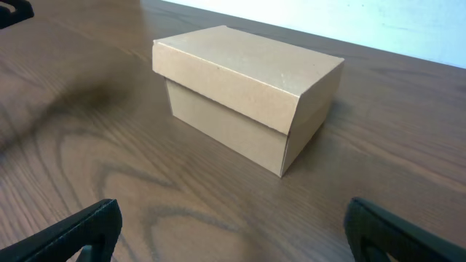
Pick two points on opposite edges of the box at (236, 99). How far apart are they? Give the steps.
Physical size ~ 15.3 cm
Opposite edges: (224, 144), (254, 35)
Size in the image = sqrt((254 - 224)**2 + (144 - 35)**2) = 113 px
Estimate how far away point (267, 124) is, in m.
0.229
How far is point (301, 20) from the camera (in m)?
0.605
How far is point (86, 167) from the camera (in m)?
0.296
